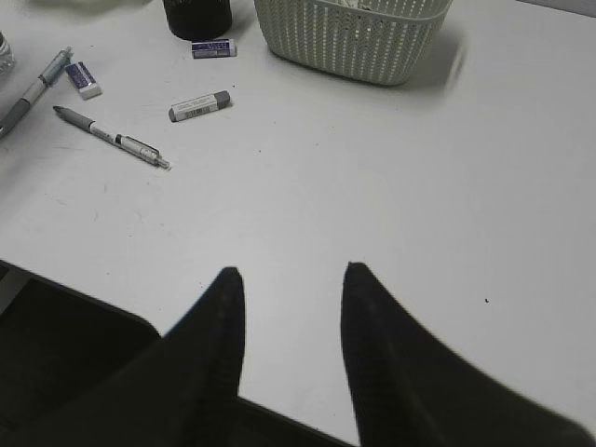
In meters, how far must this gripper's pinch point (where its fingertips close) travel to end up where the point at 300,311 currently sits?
0.240

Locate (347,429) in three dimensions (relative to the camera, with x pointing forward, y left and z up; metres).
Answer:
(0.308, -0.032, -0.150)

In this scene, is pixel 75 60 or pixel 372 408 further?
pixel 75 60

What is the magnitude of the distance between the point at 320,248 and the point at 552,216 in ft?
0.689

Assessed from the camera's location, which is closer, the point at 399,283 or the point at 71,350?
the point at 399,283

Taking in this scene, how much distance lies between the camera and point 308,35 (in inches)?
18.82

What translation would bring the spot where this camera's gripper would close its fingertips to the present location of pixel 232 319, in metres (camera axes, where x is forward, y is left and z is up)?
(-0.024, 0.013, 0.001)

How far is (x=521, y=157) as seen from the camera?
1.476 feet

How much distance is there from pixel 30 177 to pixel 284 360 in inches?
11.45

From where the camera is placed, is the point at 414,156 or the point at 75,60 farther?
the point at 75,60

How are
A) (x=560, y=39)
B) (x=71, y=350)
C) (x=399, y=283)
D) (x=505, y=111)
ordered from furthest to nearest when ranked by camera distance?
(x=71, y=350) > (x=560, y=39) > (x=505, y=111) > (x=399, y=283)

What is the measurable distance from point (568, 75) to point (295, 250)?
0.384m

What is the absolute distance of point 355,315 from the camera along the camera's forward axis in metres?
0.102

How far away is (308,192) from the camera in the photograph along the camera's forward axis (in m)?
0.421

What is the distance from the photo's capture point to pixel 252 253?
0.383 m

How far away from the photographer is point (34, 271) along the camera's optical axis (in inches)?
14.61

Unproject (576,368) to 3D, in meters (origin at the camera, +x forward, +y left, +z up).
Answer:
(0.333, -0.201, -0.118)

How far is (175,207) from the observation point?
409 mm

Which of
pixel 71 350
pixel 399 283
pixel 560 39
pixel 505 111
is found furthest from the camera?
pixel 71 350

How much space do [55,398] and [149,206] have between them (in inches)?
34.61

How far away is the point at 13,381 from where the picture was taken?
3.500ft

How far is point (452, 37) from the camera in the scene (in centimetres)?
56.0

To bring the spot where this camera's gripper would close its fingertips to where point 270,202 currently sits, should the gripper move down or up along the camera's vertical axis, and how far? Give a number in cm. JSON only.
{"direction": "up", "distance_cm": 2.9}

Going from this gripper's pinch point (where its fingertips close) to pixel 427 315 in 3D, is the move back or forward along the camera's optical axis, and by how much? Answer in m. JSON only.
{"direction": "forward", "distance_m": 0.233}

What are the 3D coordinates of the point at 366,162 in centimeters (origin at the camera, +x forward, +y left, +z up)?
(44.4, -6.5, 4.2)

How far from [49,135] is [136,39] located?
0.166 metres

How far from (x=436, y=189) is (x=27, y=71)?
45.8 cm
